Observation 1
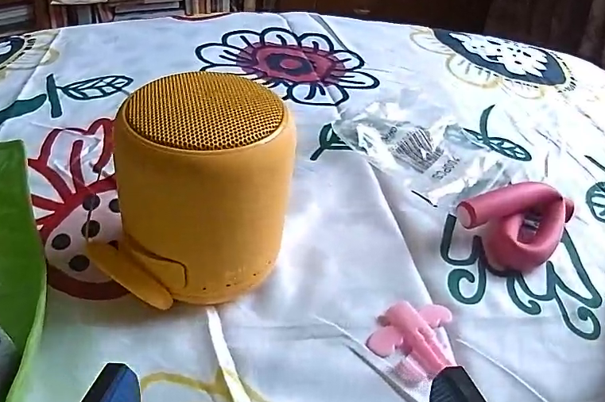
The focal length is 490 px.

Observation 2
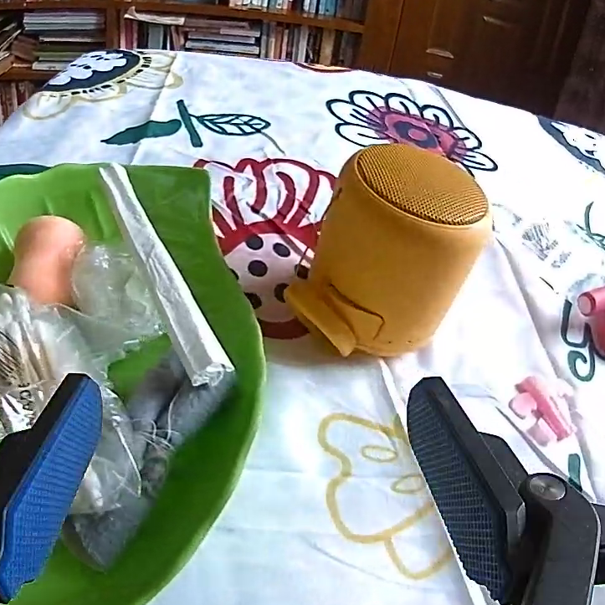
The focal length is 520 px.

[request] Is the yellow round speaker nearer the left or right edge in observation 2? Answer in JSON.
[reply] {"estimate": "right"}
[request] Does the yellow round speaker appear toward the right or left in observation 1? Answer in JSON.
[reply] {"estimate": "left"}
